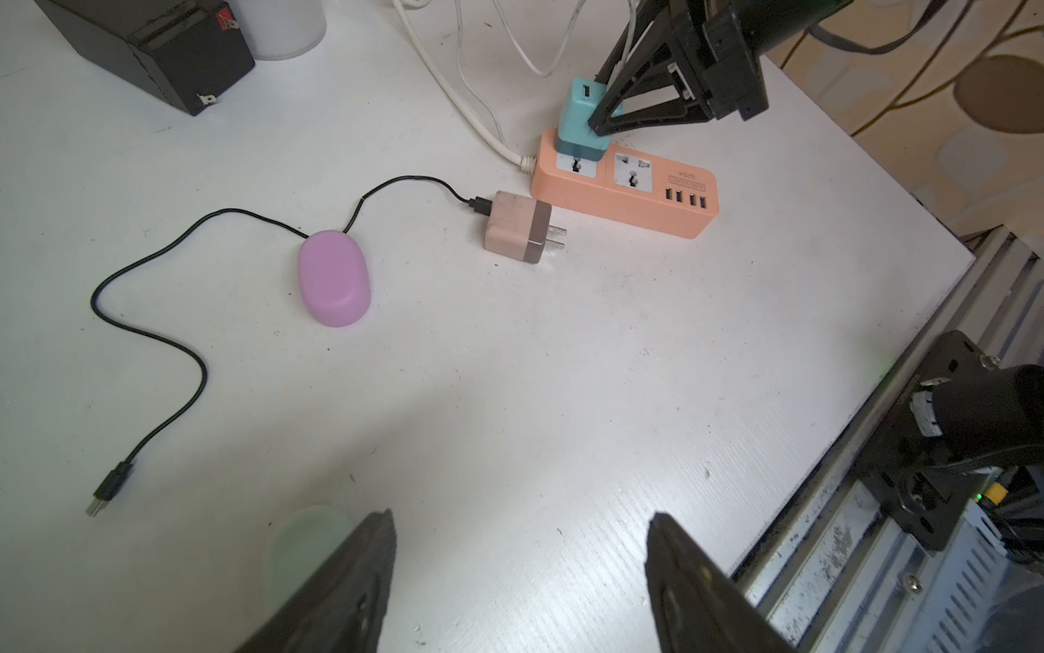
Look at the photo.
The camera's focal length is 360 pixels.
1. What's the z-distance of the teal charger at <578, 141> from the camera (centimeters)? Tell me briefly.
The teal charger at <578, 141> is at a depth of 28.8 cm.
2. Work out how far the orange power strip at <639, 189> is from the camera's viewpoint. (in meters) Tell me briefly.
In camera coordinates, the orange power strip at <639, 189> has a depth of 0.297 m.
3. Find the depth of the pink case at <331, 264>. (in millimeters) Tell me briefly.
The pink case at <331, 264> sits 231 mm from the camera.
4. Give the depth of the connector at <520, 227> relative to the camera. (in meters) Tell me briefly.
From the lens, the connector at <520, 227> is about 0.269 m away.
